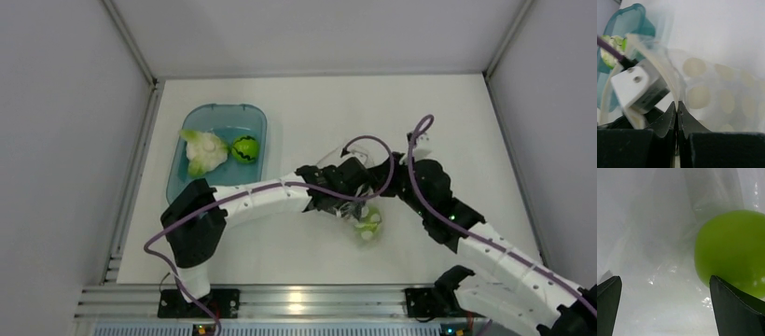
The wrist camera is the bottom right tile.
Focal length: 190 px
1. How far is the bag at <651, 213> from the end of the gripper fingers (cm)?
7.6
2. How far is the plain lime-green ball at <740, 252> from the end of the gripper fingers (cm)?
6.2
